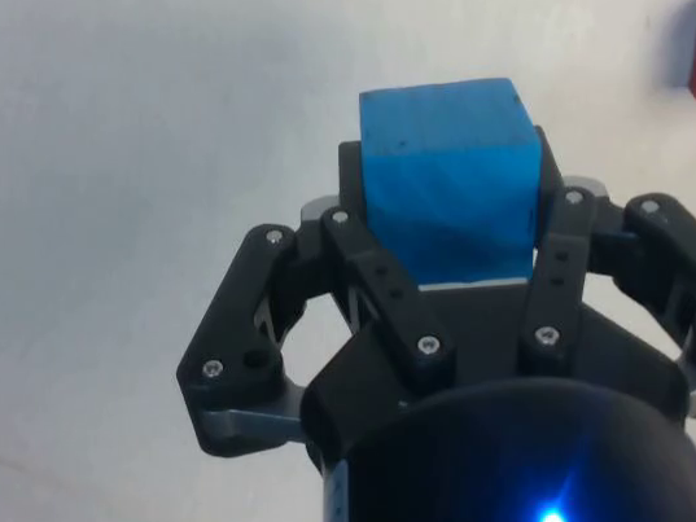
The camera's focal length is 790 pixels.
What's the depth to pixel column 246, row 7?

0.357 metres, roughly.

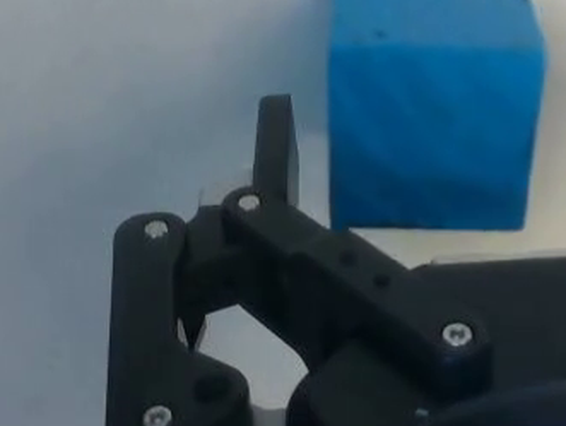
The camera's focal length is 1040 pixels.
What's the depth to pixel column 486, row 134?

0.239 metres, roughly.

